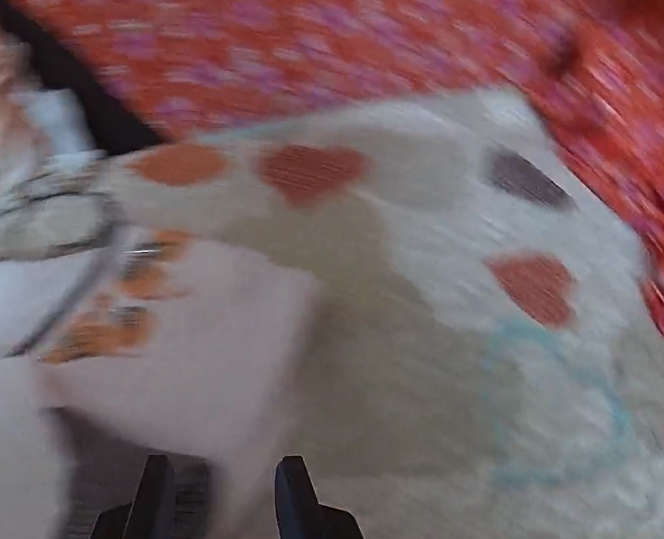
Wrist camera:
- Taking 50 centimeters as the threshold, is the spot at pixel <357, 324> beyond it from the camera?
- No
- Farther one, the spot at pixel <443, 180> or the spot at pixel <397, 444>?
- The spot at pixel <443, 180>
- What's the 3D distance the spot at pixel <443, 180> to the spot at pixel <612, 139>?
- 17.0 centimeters
- In this picture, how far from the camera is the spot at pixel <612, 139>?
- 35.9 centimeters
